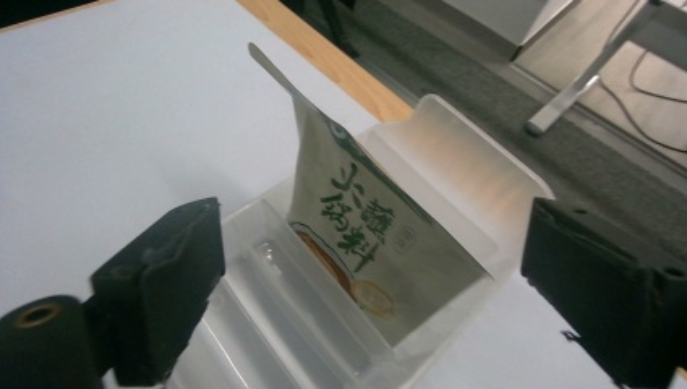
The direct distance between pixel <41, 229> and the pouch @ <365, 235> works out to 25.6 centimetres.
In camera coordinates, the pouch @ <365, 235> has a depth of 18.9 centimetres.
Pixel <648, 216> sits 121.9 centimetres from the camera.
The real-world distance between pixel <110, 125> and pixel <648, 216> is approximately 157.1 centimetres.
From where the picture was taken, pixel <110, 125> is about 32.4 centimetres away.
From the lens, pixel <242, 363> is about 23.9 centimetres away.
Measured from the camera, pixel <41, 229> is 26.8 centimetres away.
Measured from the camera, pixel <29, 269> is 25.3 centimetres away.
